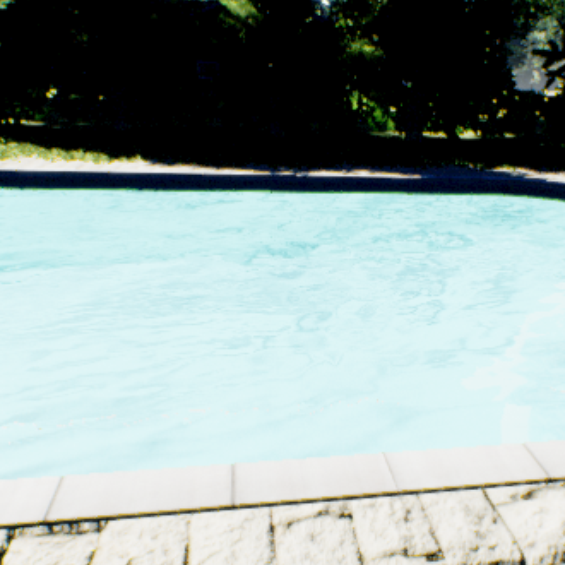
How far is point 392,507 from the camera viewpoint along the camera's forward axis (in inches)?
104

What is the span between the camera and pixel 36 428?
7.61m

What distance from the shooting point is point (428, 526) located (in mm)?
2509

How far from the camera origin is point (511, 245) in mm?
12973

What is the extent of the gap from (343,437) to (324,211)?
660cm

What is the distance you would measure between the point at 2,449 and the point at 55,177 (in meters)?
6.36

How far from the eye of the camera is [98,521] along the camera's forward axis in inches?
102

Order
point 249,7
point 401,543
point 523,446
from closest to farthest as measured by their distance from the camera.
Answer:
point 401,543 → point 523,446 → point 249,7

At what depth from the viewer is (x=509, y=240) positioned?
42.5 ft

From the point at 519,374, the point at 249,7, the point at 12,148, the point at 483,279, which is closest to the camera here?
the point at 519,374

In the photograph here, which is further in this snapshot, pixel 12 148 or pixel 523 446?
pixel 12 148

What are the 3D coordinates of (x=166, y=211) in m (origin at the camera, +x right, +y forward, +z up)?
(-2.43, 12.23, 1.51)

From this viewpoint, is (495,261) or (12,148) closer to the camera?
(495,261)

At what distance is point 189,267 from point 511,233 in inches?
303

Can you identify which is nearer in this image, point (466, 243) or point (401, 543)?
point (401, 543)

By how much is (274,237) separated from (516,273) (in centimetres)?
572

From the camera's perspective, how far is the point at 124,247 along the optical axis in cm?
1243

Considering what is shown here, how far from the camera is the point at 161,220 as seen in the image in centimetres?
1229

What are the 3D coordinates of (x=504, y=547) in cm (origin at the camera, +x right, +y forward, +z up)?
(102, 238, -122)

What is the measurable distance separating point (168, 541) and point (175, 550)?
0.21ft

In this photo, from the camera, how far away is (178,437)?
284 inches

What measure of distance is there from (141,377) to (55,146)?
935cm

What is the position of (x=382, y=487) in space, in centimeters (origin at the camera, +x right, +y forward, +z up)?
(52, 271, -105)
